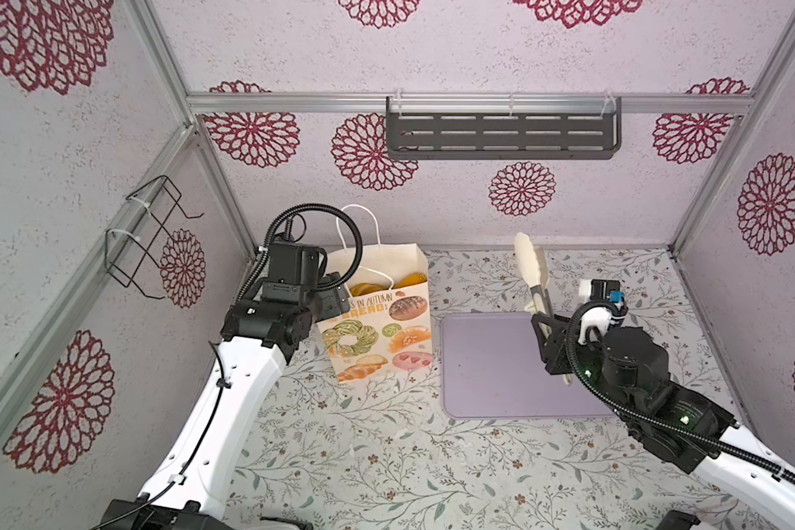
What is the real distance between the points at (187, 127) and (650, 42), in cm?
95.6
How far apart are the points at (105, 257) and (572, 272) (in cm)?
99.5
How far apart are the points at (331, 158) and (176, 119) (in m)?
0.321
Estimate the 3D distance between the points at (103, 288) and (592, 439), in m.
0.903
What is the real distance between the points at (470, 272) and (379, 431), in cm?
48.0
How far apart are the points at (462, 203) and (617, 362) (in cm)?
74.6
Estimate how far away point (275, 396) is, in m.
0.963
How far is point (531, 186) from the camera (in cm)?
114.8
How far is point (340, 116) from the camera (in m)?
0.989
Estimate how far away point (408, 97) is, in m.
0.938
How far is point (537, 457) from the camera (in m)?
0.879
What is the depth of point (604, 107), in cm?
94.2
